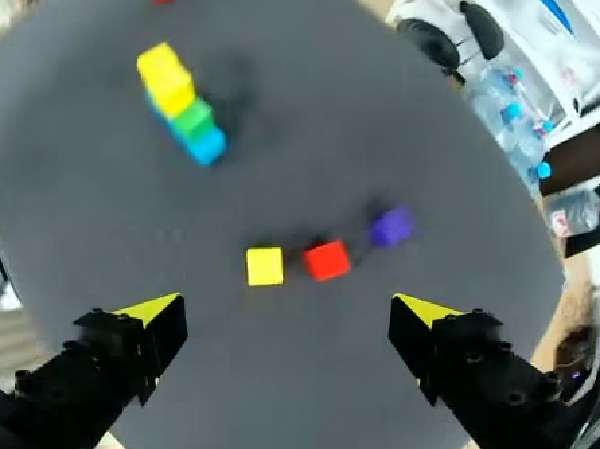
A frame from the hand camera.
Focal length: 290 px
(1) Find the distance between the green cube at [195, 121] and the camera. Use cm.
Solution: 23.7 cm
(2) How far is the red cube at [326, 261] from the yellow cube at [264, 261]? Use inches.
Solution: 2.2 in
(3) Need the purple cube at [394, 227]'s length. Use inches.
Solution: 1.9 in
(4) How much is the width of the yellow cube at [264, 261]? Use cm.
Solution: 3.1 cm
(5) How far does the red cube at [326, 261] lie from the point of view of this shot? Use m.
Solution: 0.256 m
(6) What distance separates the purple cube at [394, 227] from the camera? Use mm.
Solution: 275 mm
